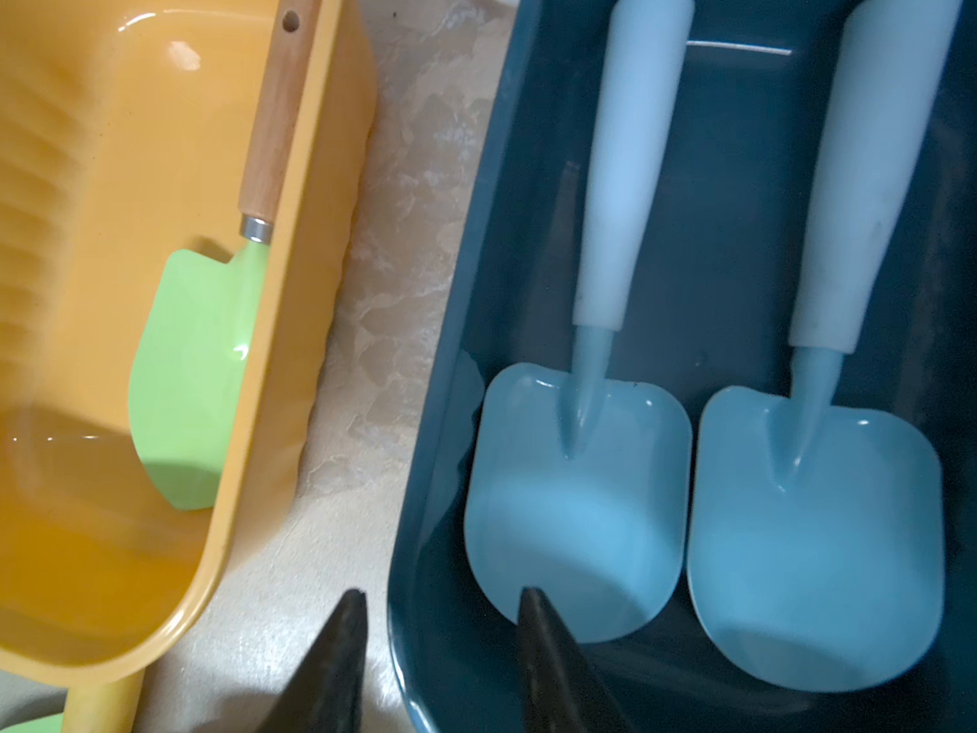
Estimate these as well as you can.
How far is the dark blue storage box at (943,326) from my fingertips?
Answer: 18.6 cm
What is the Euclidean distance from the gripper fingertips to the wooden handle at (283,104)?
Answer: 16.9 cm
How far do I shift left or right to line up with the light blue shovel at (818,527)?
Answer: 11.7 cm right
find the forward offset of the light blue shovel at (818,527) from the fingertips along the gripper's pointing direction
Answer: 4.0 cm
